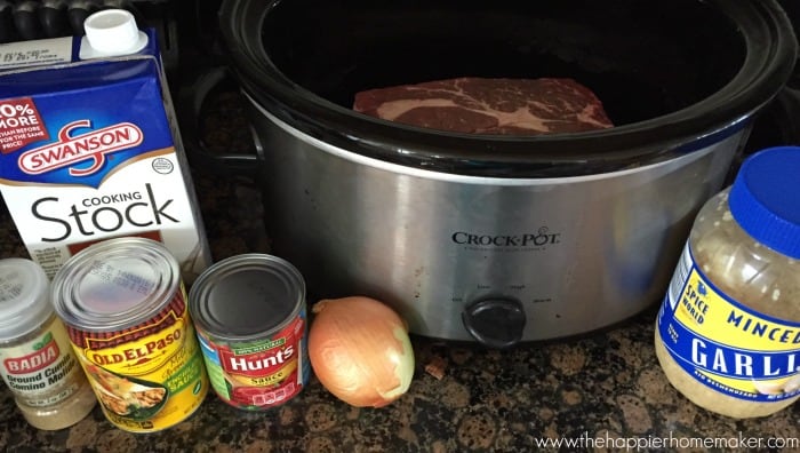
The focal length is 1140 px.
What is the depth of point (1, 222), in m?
0.834
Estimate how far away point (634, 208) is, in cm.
65.6
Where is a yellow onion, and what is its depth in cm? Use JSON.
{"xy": [360, 350], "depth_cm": 67.7}
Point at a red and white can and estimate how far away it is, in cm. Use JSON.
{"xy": [253, 330], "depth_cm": 65.9}
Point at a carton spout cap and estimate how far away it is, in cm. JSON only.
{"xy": [113, 32], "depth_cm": 63.5}
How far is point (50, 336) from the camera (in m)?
0.662
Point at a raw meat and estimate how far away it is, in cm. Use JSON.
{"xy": [488, 106], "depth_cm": 78.4}
